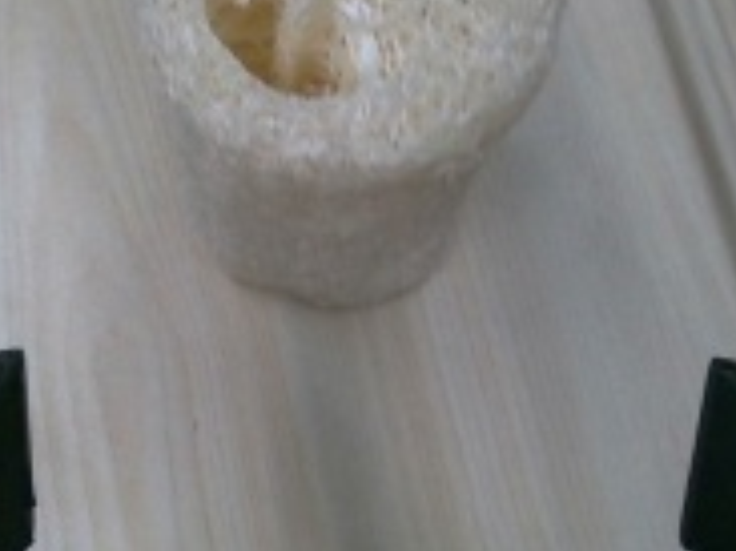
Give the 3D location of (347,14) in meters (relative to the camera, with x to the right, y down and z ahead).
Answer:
(-0.003, -0.035, 0.122)

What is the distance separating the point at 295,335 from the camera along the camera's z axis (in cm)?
18.8

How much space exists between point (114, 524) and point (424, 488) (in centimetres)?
6.5

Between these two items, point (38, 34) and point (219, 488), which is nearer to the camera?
point (219, 488)

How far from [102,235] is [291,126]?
8.9 cm

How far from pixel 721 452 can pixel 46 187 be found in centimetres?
15.3

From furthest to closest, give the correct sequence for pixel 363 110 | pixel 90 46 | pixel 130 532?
pixel 90 46
pixel 130 532
pixel 363 110

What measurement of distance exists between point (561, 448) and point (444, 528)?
0.03m

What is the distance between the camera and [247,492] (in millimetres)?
180

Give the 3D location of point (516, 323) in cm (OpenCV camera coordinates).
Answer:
(3.1, 1.1, 19.2)

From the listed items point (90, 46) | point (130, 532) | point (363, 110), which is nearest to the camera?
point (363, 110)

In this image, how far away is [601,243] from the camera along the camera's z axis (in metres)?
0.20

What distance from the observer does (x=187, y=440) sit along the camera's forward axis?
0.596 ft

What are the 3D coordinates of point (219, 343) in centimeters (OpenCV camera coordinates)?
(-3.3, 1.5, 18.7)

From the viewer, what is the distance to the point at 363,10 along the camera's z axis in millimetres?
122

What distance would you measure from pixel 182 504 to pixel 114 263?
0.06 metres

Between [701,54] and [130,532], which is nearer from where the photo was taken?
[130,532]

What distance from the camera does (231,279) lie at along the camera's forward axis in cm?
19.1

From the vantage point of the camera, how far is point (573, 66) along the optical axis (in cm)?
20.7

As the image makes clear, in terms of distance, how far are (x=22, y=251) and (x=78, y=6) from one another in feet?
0.20

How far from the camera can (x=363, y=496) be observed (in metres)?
0.18

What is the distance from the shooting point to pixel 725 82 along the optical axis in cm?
20.8
